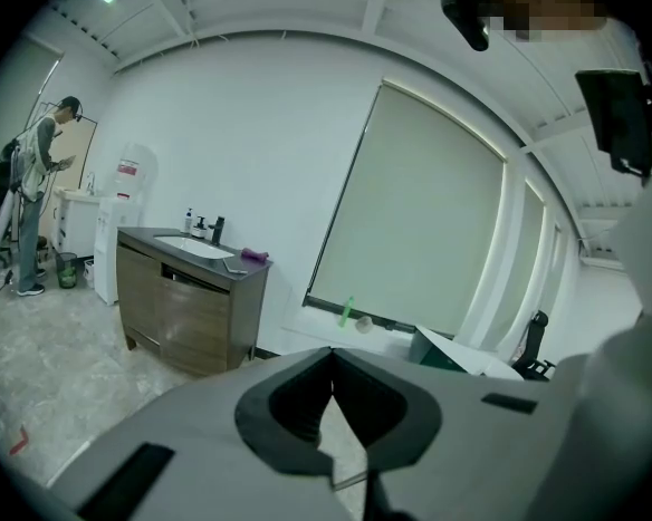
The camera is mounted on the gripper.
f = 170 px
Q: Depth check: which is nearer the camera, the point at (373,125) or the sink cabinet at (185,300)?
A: Pretty sure it's the sink cabinet at (185,300).
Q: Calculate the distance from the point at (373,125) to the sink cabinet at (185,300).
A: Straight line: 169.4 cm.
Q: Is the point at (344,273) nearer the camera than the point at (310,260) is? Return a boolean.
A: false
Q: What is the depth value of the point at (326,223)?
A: Approximately 105.8 cm.
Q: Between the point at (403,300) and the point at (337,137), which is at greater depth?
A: That would be the point at (403,300).
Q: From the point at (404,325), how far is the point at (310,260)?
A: roughly 107.2 cm
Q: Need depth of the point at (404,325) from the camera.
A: 141.4 cm.
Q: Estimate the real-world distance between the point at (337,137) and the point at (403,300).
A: The distance is about 134.7 cm.
